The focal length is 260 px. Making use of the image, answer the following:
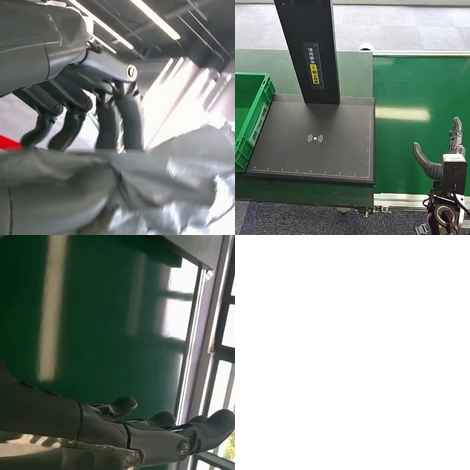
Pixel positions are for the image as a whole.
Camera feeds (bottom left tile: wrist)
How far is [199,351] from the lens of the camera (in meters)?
2.246

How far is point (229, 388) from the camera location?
7.492 ft

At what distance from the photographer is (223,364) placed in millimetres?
2315

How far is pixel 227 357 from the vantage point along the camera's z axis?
226.3 centimetres
